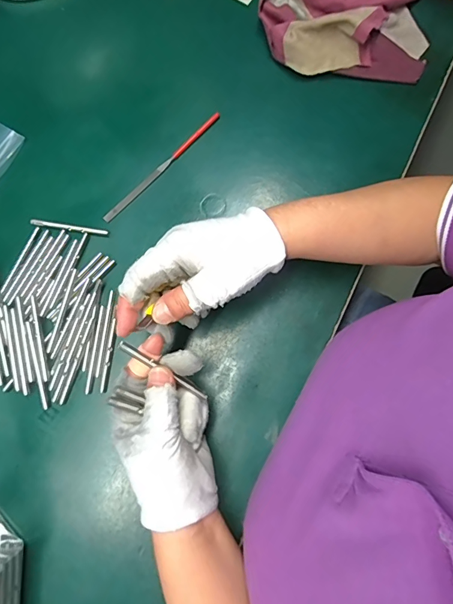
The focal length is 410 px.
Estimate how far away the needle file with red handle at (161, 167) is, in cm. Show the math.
Edges: (104, 221), (219, 115)
Real size ≈ 16.0 cm
Apparent size = √((219 - 104)² + (221 - 115)²) = 156 px
Depth = focal length · real size / apparent size = 410 · 16.0 / 156 = 42.1 cm
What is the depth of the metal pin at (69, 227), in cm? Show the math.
Edges: (30, 222), (108, 234)
Real size ≈ 7.8 cm
Apparent size = √((108 - 30)² + (234 - 222)²) = 79 px
Depth = focal length · real size / apparent size = 410 · 7.8 / 79 = 40.5 cm
